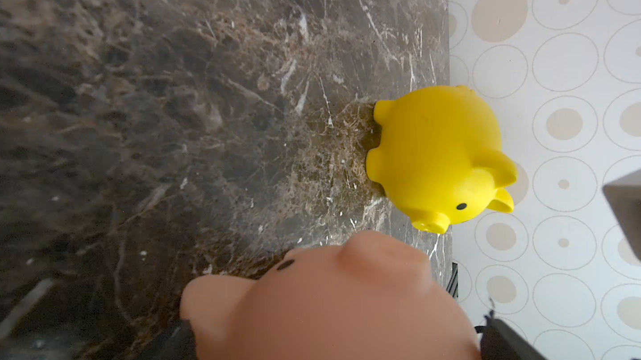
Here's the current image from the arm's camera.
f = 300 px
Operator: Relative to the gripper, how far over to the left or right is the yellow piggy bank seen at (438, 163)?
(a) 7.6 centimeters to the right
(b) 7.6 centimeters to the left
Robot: (a) 7.6 centimeters to the right
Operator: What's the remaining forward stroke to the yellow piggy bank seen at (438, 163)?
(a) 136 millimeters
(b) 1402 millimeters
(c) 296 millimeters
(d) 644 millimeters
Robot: (a) 136 millimeters
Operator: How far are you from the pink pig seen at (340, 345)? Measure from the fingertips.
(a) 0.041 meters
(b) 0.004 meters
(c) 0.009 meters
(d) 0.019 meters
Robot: (d) 0.019 meters
